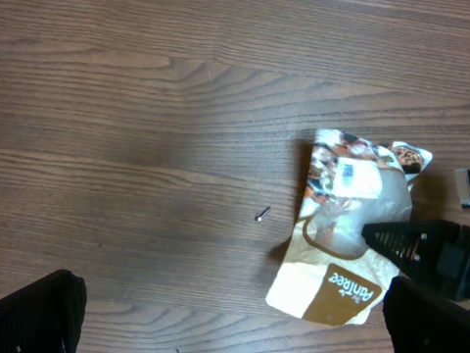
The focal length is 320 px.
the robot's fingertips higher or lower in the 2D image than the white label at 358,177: Lower.
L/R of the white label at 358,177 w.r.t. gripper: Right.
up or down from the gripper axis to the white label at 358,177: Down.
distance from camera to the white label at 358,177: 322 millimetres.
